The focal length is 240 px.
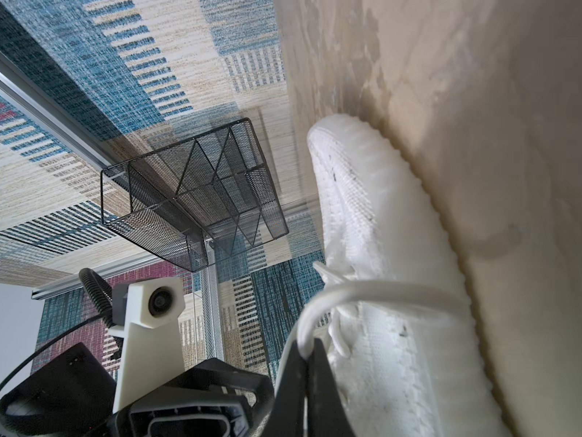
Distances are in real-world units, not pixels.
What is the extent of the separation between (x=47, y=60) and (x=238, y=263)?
61.3 cm

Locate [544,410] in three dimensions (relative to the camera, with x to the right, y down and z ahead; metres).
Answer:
(0.081, 0.057, 0.074)

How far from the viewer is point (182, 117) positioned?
50.6cm

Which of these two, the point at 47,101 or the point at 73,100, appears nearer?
the point at 47,101

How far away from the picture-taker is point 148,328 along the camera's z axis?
7.68 inches

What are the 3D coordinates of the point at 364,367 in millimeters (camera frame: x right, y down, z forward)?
(36, 68, 118)

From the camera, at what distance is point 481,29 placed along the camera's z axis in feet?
0.193

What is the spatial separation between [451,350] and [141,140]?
604mm

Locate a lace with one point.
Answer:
(377,290)

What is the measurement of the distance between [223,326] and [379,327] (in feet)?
2.437

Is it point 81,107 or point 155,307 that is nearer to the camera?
point 155,307

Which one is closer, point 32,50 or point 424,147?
point 424,147

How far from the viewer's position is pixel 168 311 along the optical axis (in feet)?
0.657

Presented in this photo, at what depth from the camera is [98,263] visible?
0.852 m

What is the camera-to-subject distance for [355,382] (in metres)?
0.118

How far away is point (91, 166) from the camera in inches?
21.23

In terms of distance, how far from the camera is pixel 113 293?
204mm

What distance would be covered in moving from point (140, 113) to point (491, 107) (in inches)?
21.96
